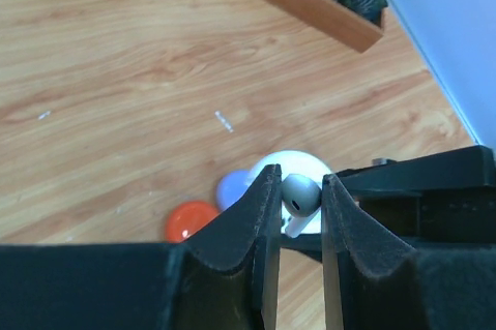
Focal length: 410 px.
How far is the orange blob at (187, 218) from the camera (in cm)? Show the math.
Physical size: about 4.1 cm
Endpoints: (166, 234), (207, 204)
Size in the image = sqrt((207 - 166)^2 + (234 - 204)^2) = 51 px
Distance = focal length * physical size / size in the image = 410 * 4.1 / 51 = 33.0 cm
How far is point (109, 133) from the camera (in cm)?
34.7
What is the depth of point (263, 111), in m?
0.445
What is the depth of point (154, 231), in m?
0.336
